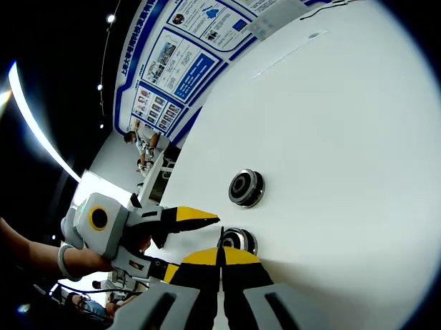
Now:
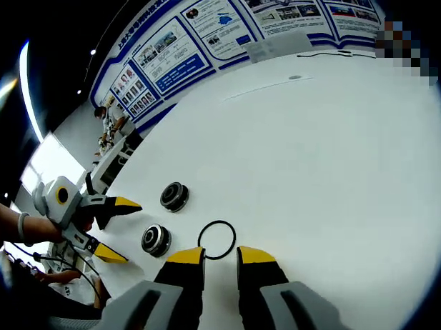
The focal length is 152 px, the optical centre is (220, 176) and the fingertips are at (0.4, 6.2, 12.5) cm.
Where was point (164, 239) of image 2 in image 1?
[250, 246]
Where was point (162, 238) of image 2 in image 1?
[247, 244]
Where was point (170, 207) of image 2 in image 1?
[245, 202]
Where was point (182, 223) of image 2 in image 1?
[266, 219]
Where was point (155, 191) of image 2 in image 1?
[219, 190]
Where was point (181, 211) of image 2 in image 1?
[259, 203]
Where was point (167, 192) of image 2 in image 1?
[237, 184]
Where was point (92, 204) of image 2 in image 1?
[144, 222]
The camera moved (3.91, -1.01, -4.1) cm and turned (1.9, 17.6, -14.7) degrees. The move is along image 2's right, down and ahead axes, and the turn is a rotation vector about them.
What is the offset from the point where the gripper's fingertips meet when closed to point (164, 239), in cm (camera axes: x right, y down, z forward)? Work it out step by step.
Same point in image 1: (250, 246)
Lens distortion: too large to triangulate
Depth ≈ 16.5 cm
Right of the camera ≈ -6.8 cm
Down from the camera ≈ 7.8 cm
Offset = (right, down, depth) - fingertips = (-6.8, 7.8, 16.5) - (0.4, 6.2, 12.5) = (-7.2, 1.6, 4.0) cm
Between the fingers? no
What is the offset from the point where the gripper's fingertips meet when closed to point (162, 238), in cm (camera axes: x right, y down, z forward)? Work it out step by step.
Same point in image 1: (247, 244)
Lens distortion: too large to triangulate
Depth ≈ 16.3 cm
Right of the camera ≈ -7.0 cm
Down from the camera ≈ 7.5 cm
Offset = (right, down, depth) - fingertips = (-7.0, 7.5, 16.3) - (0.4, 6.2, 12.5) = (-7.4, 1.3, 3.8) cm
Between the fingers? no
